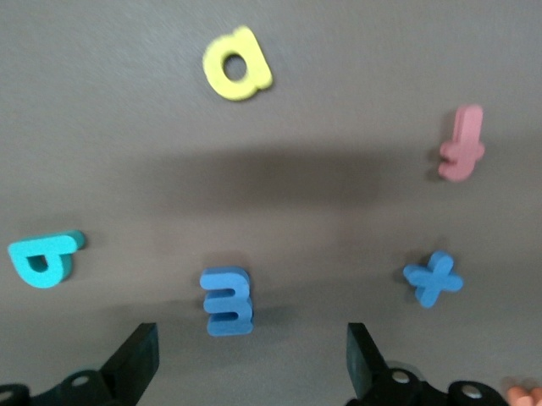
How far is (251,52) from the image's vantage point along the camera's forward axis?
0.437ft

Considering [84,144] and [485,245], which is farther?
[485,245]

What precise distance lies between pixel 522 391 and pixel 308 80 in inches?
8.68

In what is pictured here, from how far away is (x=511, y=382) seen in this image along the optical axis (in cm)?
19.7

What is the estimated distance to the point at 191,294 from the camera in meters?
0.171

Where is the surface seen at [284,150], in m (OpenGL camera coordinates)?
(0.005, 0.026, -0.151)

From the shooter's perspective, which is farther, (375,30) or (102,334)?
(102,334)

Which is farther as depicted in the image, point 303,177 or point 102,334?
point 102,334

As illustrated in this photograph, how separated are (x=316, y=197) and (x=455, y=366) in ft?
0.445

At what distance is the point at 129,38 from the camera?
135 millimetres

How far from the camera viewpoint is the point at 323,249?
166mm

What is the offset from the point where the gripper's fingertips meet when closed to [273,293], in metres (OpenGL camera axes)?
(0.010, 0.016, -0.008)

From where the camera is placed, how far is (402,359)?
189 mm

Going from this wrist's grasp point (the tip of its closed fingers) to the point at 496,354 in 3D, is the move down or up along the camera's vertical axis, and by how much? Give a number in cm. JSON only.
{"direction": "down", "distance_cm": 2.5}

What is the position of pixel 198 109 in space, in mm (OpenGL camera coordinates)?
(-33, 43, -144)

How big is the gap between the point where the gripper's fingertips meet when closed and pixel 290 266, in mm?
37

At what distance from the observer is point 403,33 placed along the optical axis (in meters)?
0.138

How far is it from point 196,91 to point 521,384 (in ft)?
0.815

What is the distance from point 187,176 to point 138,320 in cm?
8.4

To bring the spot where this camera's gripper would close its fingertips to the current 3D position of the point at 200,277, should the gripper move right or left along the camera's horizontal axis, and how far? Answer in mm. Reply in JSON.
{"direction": "left", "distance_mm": 27}

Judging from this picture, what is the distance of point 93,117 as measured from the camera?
0.470 feet

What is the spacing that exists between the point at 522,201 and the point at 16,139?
0.242 metres

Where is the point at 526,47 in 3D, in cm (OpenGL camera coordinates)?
(11.0, 6.9, -14.2)

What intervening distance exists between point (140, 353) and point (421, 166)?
149mm

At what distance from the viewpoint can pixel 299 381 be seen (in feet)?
0.624
